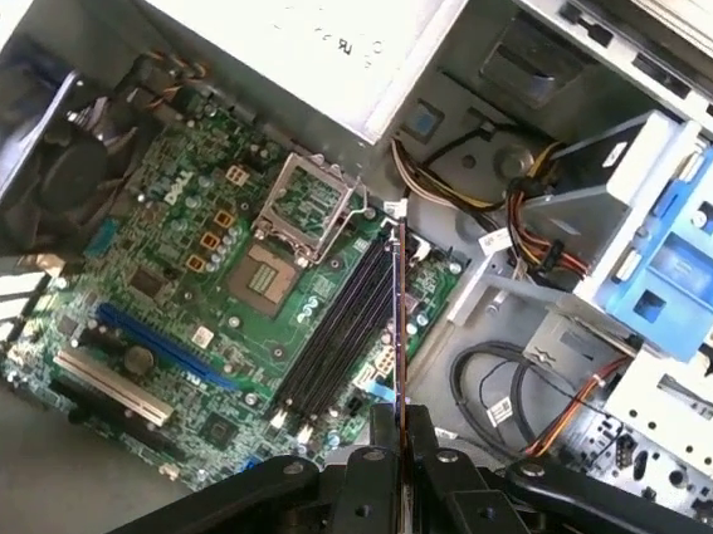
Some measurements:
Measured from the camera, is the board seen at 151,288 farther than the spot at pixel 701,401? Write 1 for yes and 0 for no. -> 1
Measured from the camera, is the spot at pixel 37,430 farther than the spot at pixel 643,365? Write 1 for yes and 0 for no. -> 1
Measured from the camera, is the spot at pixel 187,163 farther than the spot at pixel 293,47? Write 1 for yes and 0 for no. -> 1
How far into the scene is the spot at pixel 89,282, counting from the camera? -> approximately 351 millimetres
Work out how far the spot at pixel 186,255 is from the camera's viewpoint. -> approximately 351 millimetres
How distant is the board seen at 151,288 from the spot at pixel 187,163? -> approximately 91 millimetres
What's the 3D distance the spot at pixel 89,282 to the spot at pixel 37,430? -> approximately 103 millimetres
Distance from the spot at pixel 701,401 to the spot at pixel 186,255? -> approximately 310 millimetres
